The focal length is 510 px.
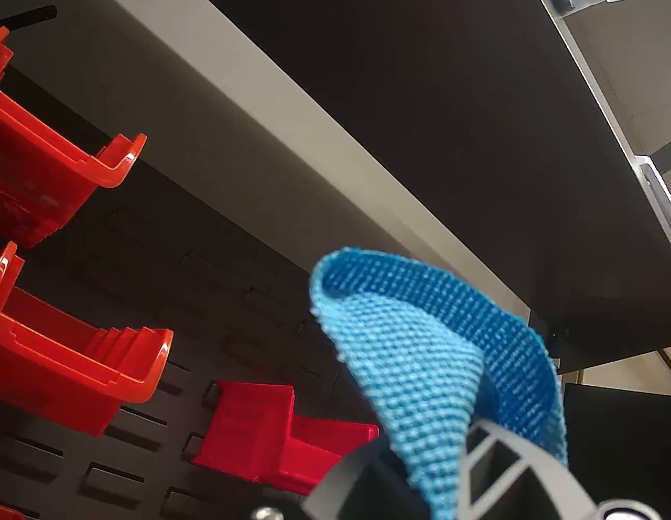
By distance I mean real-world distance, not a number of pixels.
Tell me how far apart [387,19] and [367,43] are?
0.041 meters

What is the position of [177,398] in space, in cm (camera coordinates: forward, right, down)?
(47.4, -14.4, 12.3)

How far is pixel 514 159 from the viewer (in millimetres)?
573

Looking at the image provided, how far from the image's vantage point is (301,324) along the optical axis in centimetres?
57.7

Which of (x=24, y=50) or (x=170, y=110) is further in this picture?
(x=170, y=110)

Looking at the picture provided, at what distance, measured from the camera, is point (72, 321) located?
0.420 meters

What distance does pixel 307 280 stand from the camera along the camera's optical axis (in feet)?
1.949

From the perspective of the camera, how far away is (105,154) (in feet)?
1.077

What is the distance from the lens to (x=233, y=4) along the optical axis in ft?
1.728

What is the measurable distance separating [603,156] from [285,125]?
17.27 inches

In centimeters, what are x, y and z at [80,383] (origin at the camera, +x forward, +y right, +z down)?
(27.9, -13.6, 6.5)

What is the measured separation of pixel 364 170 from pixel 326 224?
133mm

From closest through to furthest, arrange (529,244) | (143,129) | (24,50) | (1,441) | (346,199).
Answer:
(1,441) < (24,50) < (143,129) < (529,244) < (346,199)

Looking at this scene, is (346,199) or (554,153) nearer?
(554,153)

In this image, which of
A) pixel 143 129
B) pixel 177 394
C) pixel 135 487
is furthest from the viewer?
pixel 143 129

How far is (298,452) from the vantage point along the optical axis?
0.389 m

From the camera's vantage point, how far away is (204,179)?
652mm

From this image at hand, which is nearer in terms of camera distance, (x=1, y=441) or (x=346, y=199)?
(x=1, y=441)

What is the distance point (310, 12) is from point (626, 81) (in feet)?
5.169

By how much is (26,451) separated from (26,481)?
23 millimetres

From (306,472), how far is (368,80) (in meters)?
0.399

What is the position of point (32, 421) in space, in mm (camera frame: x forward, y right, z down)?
(396, -235, 121)

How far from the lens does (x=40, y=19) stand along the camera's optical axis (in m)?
0.358
